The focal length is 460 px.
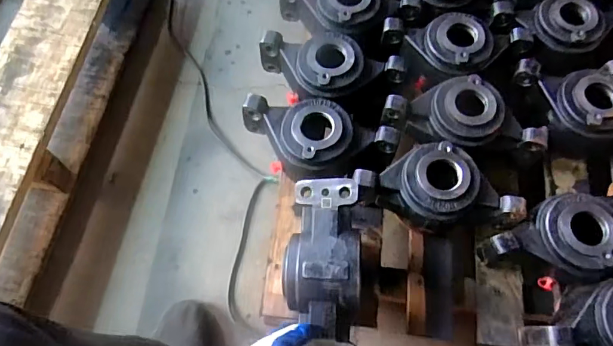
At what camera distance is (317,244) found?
22.44 inches

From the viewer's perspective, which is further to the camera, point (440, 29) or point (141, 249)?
point (141, 249)

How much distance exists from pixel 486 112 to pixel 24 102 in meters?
0.722

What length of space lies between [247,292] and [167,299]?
0.428 ft

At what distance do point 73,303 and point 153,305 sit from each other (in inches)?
5.36

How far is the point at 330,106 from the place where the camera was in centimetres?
65.8

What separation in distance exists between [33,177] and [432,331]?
644 millimetres

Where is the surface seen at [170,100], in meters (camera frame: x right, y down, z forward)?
(-0.264, -0.140, 0.893)

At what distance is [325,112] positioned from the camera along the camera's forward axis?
652 mm

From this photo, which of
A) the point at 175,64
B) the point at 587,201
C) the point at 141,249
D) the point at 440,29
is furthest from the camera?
the point at 175,64

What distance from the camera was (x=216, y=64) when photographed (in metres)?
0.921

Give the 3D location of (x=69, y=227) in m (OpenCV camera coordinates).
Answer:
(-0.410, 0.093, 0.794)

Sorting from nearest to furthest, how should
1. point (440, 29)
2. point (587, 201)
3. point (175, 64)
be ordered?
1. point (587, 201)
2. point (440, 29)
3. point (175, 64)

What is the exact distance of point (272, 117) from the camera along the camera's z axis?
0.671 metres

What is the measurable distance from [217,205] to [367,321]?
33.2cm

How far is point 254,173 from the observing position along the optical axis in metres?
0.825

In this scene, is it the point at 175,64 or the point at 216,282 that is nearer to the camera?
the point at 216,282

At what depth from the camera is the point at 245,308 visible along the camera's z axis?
74.2cm

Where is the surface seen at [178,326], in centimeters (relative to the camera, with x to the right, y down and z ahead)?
(-19.3, 23.1, 69.2)

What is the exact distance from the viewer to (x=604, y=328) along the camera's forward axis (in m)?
0.552

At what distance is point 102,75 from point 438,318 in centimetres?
74.7

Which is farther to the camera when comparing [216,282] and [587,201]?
[216,282]

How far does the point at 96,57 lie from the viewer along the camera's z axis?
0.906 meters
